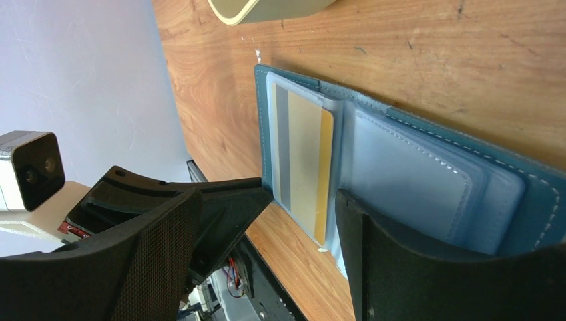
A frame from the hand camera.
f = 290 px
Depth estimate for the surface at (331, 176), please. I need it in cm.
13.8 cm or so.
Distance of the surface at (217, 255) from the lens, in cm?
22.1 cm from the camera.
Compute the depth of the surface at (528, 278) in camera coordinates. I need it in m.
Looks like 0.038 m.
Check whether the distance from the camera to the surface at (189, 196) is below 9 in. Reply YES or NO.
YES
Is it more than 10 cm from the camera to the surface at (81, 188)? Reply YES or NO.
YES
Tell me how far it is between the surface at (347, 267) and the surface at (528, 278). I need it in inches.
My estimate is 3.6 in.
